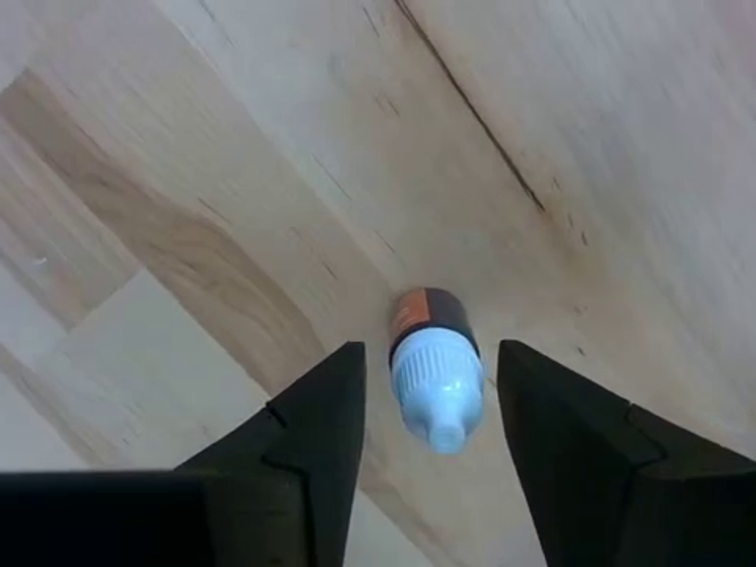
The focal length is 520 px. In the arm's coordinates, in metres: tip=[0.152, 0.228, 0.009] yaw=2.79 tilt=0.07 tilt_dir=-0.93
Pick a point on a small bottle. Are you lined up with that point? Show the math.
Small bottle: pixel (437, 370)
Going straight down, the gripper lands at: (444, 370)
Offset right in the image ≈ -0.002 m
Offset up in the image ≈ 0.008 m
Image right, in the arm's axes = (cos(yaw), sin(yaw)) = (cos(2.79), sin(2.79)) = (-0.939, 0.344)
Image up, in the arm's axes = (-sin(yaw), cos(yaw)) = (-0.344, -0.939)
Move = offset right × image right + offset up × image up = -0.002 × (-0.939, 0.344) + 0.008 × (-0.344, -0.939) = (-0.001, -0.008) m
Goal = tip + move = (0.152, 0.228) + (-0.001, -0.008) = (0.151, 0.220) m
Length of the move = √((-0.001)² + (-0.008)²) = 0.008 m
Lined up (within 0.02 m)? 0.008 < 0.02, so yes
